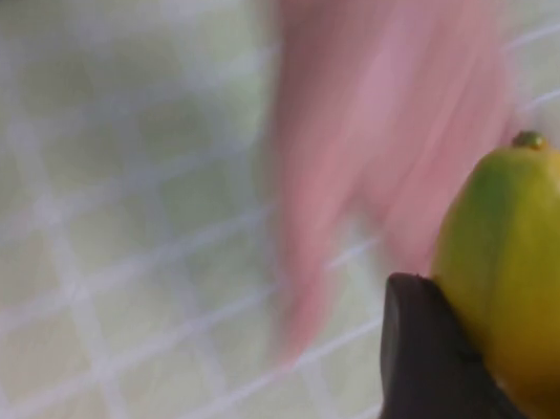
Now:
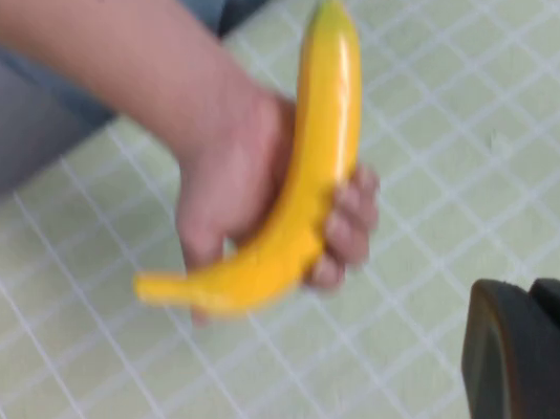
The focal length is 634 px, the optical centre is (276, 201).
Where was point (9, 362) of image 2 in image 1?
out of view
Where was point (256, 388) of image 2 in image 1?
out of view
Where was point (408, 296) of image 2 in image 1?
hidden
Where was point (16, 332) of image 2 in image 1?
out of view
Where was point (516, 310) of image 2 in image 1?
on the gripper
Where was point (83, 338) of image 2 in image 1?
out of view
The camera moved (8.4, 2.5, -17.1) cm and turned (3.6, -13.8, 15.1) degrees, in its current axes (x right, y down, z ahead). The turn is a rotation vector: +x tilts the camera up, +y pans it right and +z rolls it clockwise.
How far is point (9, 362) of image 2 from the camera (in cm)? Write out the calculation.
Same point in image 1: out of view, so can't triangulate
Depth by eye: about 51.3 cm
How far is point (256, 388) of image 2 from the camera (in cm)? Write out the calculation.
Same point in image 1: out of view, so can't triangulate
Depth by eye: about 49.0 cm
